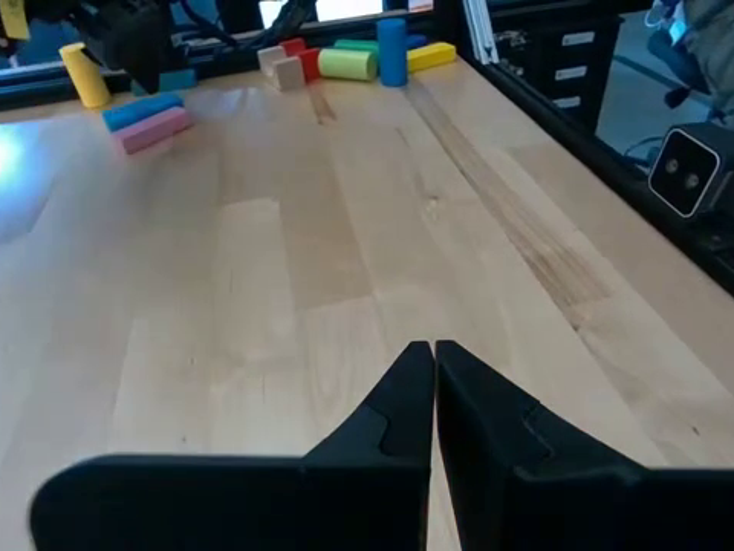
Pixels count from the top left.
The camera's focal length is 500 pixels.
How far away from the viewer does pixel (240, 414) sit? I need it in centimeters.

About 23.0 cm

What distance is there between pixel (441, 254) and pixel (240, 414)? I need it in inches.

About 5.9 in

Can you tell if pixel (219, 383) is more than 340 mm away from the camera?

No

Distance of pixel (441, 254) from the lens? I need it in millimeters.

About 305 mm

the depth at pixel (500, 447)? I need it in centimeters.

About 6.2 cm

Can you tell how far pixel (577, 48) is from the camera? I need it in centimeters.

About 64.6 cm

